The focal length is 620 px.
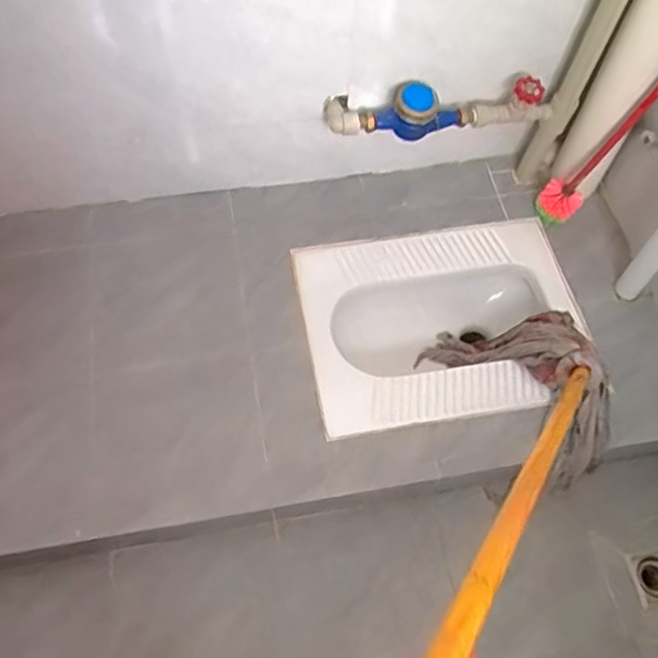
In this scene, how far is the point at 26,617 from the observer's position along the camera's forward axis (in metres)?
1.124

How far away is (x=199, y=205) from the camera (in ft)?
4.567

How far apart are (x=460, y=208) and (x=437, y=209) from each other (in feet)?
0.179

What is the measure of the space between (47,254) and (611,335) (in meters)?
1.200

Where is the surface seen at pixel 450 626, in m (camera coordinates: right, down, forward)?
(0.095, 0.232, 0.482)

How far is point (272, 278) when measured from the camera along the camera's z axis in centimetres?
130.0

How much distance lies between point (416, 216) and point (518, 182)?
262 millimetres

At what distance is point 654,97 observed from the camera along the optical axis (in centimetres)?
113.9

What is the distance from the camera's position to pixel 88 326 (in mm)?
1255

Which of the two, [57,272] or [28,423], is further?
[57,272]

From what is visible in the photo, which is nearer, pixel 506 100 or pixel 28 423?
pixel 28 423

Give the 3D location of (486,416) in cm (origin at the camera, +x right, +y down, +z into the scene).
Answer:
(30.1, 16.8, 118.1)

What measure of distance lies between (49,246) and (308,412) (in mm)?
672

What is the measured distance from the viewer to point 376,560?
3.789 ft

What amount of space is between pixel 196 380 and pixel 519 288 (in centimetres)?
72.7

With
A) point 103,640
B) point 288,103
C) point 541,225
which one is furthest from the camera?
point 541,225

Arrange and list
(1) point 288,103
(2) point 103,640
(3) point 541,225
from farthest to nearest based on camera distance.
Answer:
(3) point 541,225 > (1) point 288,103 > (2) point 103,640

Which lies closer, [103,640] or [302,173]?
[103,640]

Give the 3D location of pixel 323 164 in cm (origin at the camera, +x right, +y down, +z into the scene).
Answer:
(-1.2, -37.5, 140.5)

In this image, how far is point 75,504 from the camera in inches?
42.51

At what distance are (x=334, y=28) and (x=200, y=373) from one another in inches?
27.29

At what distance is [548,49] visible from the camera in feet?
3.917

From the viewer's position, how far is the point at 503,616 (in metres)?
1.156
